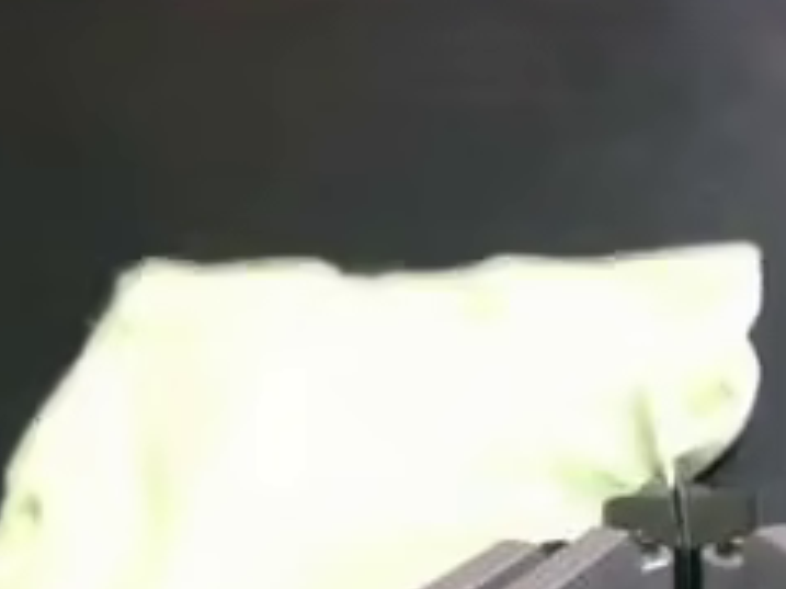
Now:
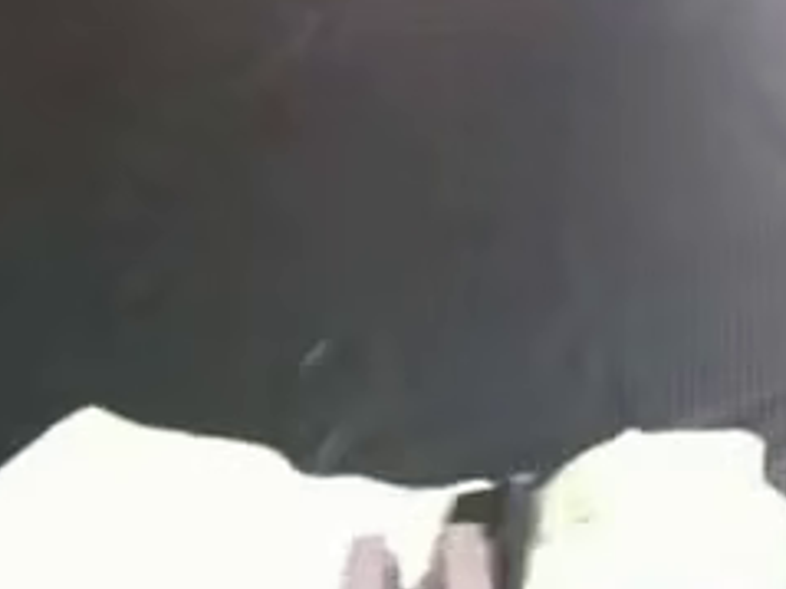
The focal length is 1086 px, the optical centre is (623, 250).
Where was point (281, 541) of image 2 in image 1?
out of view
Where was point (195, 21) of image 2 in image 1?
[50, 258]
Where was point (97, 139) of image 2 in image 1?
out of view
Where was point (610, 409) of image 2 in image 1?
out of view
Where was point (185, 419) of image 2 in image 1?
out of view
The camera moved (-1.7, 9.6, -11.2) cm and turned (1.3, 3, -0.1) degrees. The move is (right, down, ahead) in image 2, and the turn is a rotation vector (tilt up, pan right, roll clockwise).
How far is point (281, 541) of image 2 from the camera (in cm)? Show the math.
Same point in image 1: out of view, so can't triangulate
Estimated depth ≈ 24.4 cm
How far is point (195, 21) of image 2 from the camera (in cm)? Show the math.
Same point in image 1: (50, 258)
Lens distortion: small
Corrected for the turn = (50, 258) rotated by (-1.3, -3, 0.1) degrees = (-25, 282)
Shift in y = 282 − 21 = 261 px
Pixels from centre = 282 − 250 = 32 px
Depth = (focal length × move down − pixels from centre × move ahead) ÷ shift = (1086 × 9.6 − 32 × (-11.2)) ÷ 261 = (10425.6 − (-358.4)) ÷ 261 = 10784 ÷ 261 = 41.3 cm
